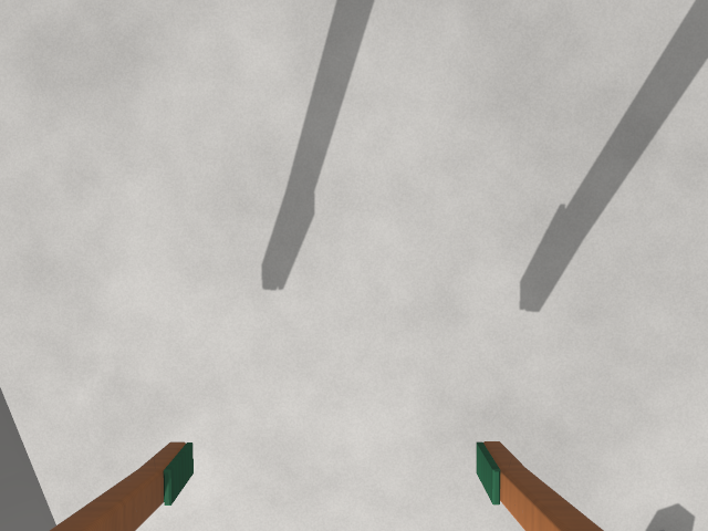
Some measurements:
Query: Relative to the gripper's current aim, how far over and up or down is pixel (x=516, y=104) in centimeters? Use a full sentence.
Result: The gripper is lined up with pixel (x=516, y=104) once it moves 6.0 centimetres right and 10.9 centimetres up.
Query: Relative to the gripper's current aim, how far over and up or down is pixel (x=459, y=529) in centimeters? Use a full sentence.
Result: The gripper is lined up with pixel (x=459, y=529) once it moves 4.3 centimetres right and 4.0 centimetres down.
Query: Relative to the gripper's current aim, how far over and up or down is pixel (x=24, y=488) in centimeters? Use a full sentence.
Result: The gripper is lined up with pixel (x=24, y=488) once it moves 12.0 centimetres left and 3.1 centimetres down.
